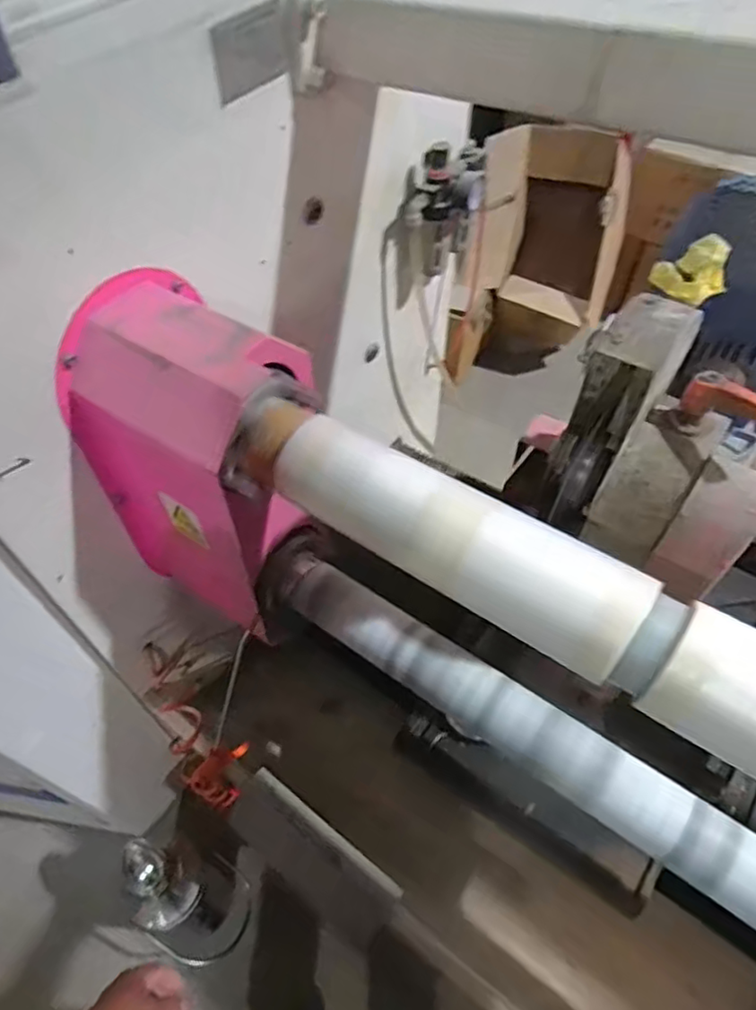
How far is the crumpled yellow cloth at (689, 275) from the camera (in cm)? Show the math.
Edge pixels: (651, 289), (731, 247)
True span ≈ 7.3 cm
Apparent span = √((731 − 651)² + (289 − 247)²) = 90 px
Focal length ≈ 600 px
Depth = focal length × true span ÷ apparent span = 600 × 7.3 ÷ 90 = 48.7 cm
